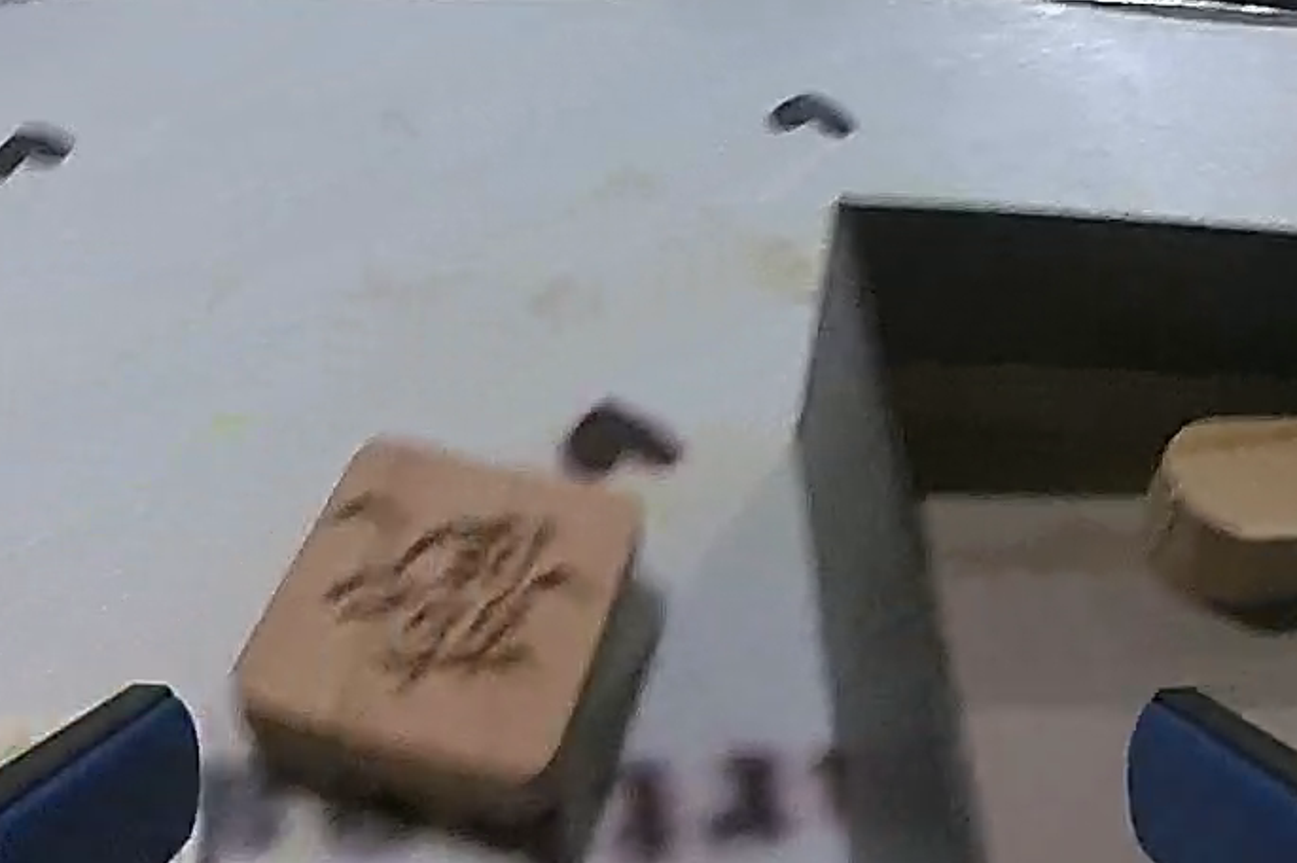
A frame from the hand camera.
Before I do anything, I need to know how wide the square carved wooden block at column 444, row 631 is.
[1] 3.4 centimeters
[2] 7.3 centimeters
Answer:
2
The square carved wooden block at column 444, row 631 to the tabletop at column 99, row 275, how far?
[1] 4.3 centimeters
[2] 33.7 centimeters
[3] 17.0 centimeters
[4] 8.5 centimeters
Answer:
3
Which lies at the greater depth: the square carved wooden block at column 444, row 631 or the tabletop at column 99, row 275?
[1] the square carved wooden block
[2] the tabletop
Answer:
2
